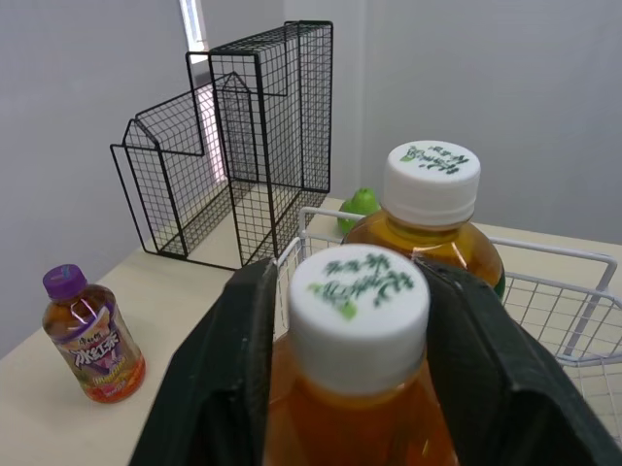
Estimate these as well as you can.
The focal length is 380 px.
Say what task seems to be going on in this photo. A gripper seems to be picking up or placing a bottle at a white wire basket.
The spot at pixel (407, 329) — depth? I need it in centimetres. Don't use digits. seven centimetres
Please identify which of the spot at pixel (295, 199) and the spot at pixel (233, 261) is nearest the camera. the spot at pixel (233, 261)
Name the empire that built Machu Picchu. The Inca Empire
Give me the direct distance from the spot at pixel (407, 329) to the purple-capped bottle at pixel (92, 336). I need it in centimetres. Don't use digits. thirty-five centimetres
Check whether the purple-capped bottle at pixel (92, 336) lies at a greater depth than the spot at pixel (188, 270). no
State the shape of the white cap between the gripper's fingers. A short, round cylinder
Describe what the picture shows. A black gripper is around a white-capped bottle of amber liquid, with another similar bottle, a white wire basket, a black wire rack and a small purple-capped bottle on a pale table.
